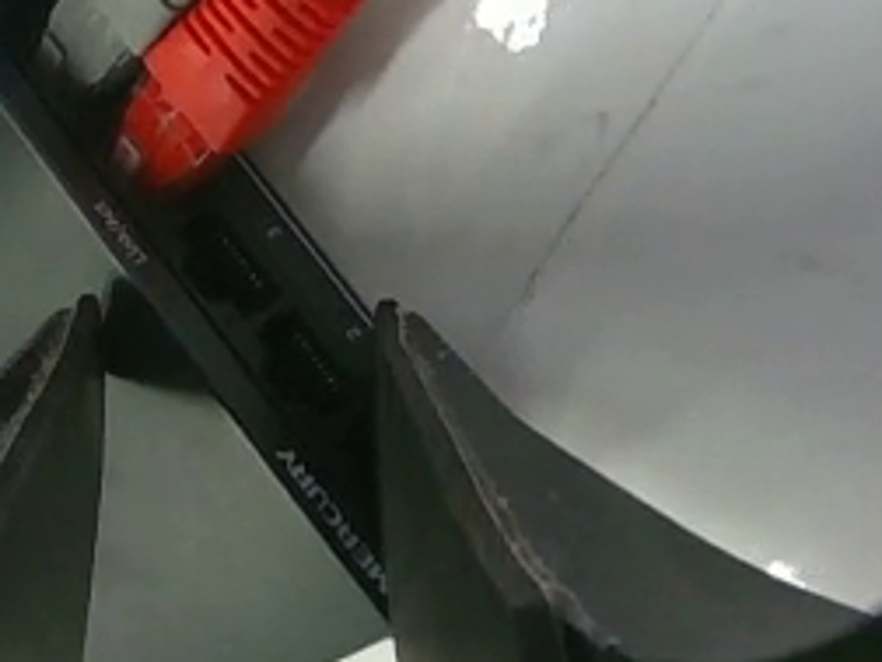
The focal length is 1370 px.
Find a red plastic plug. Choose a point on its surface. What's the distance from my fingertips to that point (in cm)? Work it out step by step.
Where the fingertips would meet: at (235, 349), depth: about 14.9 cm
Red plastic plug: at (246, 47), depth: about 13.6 cm
Forward = object depth - fingertip depth = 13.6 - 14.9 = -1.3 cm
Right of the fingertips: about 0.1 cm
Down from the fingertips: about -3.2 cm
Total distance = sqrt(forward^2 + right^2 + down^2) = sqrt((-1.3)^2 + 0.1^2 + (-3.2)^2) = 3.5 cm
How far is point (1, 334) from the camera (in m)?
0.17
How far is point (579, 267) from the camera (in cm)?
13.9
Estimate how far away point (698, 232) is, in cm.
12.9
